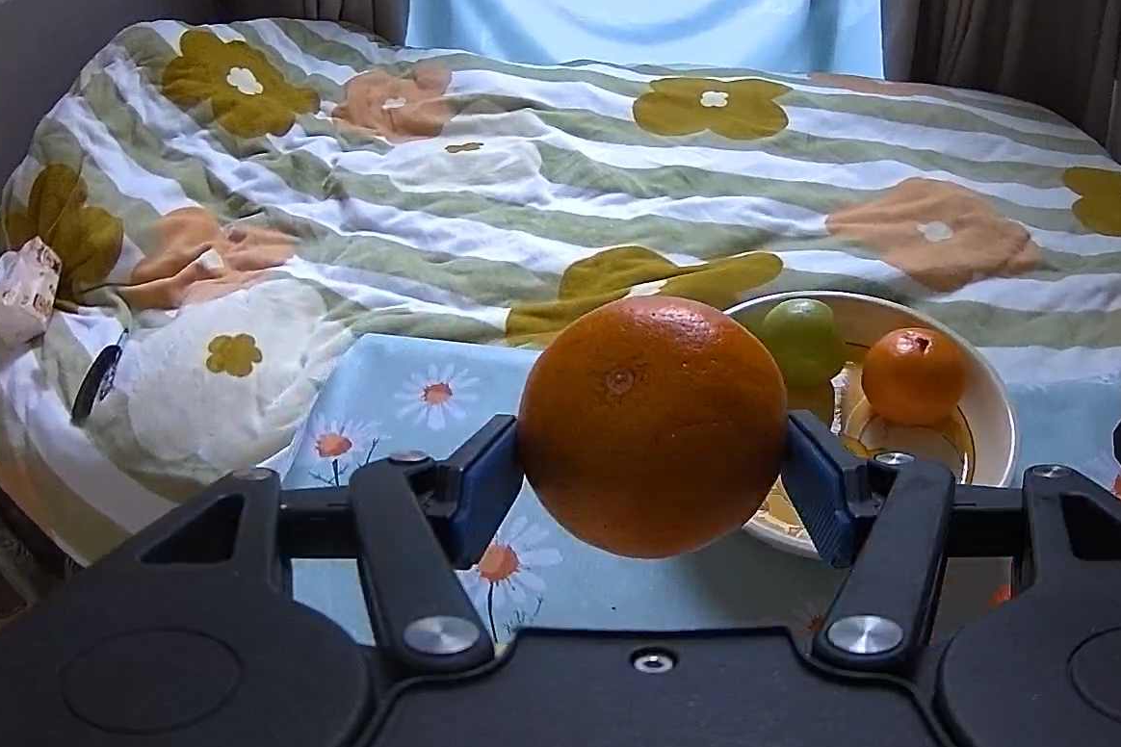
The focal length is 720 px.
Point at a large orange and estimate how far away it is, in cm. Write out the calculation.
Position in the image: (651, 408)
Opposite edges: (518, 426), (785, 426)
Size in pixels = 785 − 518 = 267 px
Real size ≈ 5.2 cm
Distance from the camera = focal length × real size ÷ size in pixels = 720 × 5.2 ÷ 267 = 14.0 cm
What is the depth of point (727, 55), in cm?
164.7
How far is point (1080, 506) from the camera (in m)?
0.084
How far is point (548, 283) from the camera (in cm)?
85.3
